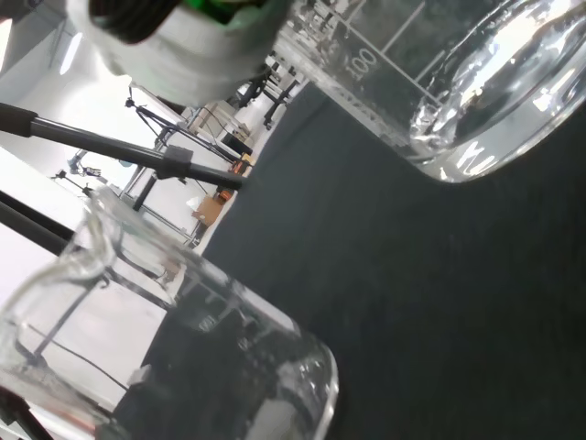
**Question:** Along the viewing direction, how far away is the spot at pixel (363, 234)? Measure in centimeters. A rough figure will do. Answer in a sentence.
**Answer:** From where the picture was taken, the spot at pixel (363, 234) is about 25 cm away.

**Question:** What depth does the camera see the spot at pixel (483, 62) at? Measure in centimeters. A rough figure will do. Answer in a sentence.
**Answer:** The spot at pixel (483, 62) appears at a camera distance of 12 cm.

**Question:** What distance is the spot at pixel (538, 25) from the camera at? Measure in centimeters. A rough figure will do. Answer in a sentence.
**Answer:** From the viewpoint of this photo, the spot at pixel (538, 25) is 12 cm away.

**Question:** Tell me which of the spot at pixel (366, 241) and the spot at pixel (233, 153) is more distant from the lens. Answer in a sentence.
**Answer:** Ranking the spot at pixel (366, 241) and the spot at pixel (233, 153) by depth, the farther comes out as the spot at pixel (233, 153).

**Question:** Please tell me the depth of the spot at pixel (200, 292) as seen from the camera. Measure in centimeters. A rough figure will do. Answer in a sentence.
**Answer:** The distance from the camera to the spot at pixel (200, 292) is 17 cm.

